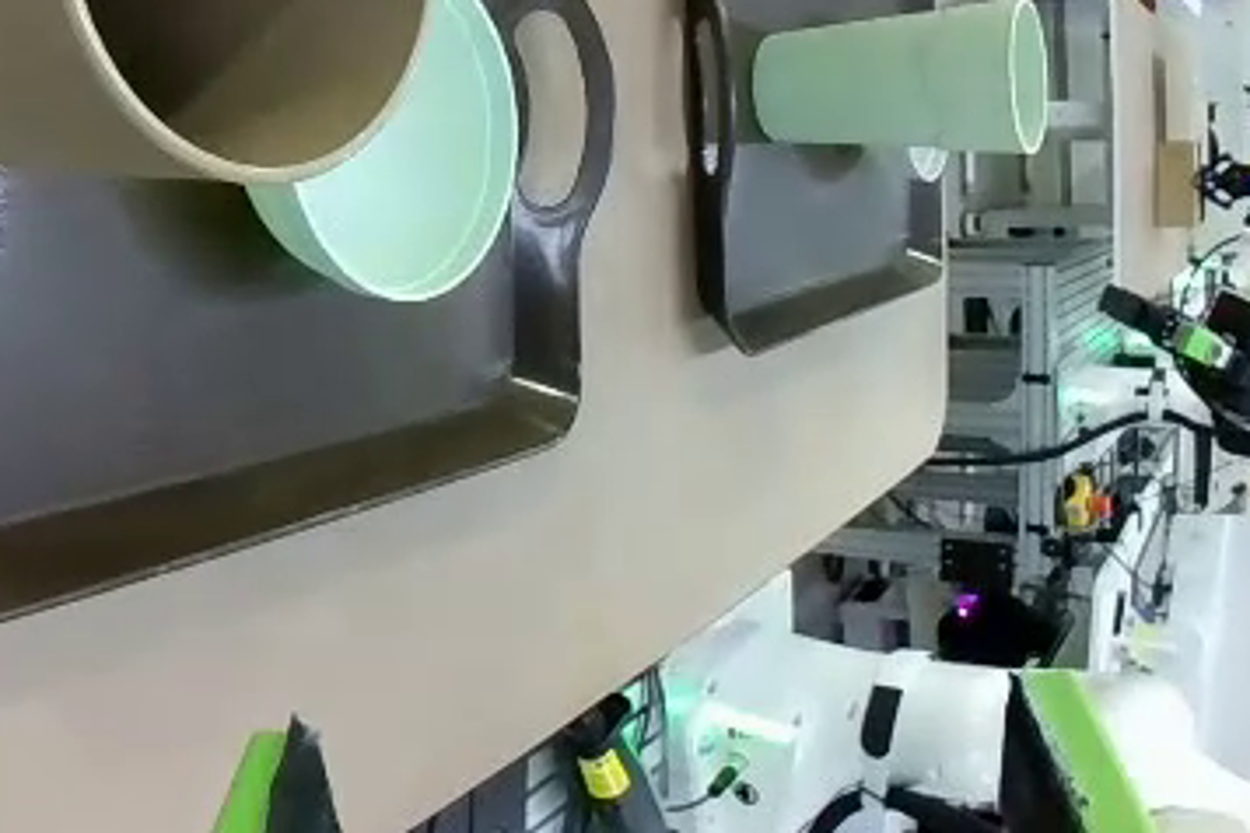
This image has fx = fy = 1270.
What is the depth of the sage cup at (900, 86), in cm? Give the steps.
Physical size ≈ 7.3 cm
Edge pixels: (892, 19), (908, 147)
Apparent size = √((908 - 892)² + (147 - 19)²) = 129 px
Distance = focal length · physical size / apparent size = 1270 · 7.3 / 129 = 71.9 cm
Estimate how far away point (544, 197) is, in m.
0.564
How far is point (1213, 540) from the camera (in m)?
2.413
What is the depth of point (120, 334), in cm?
36.9
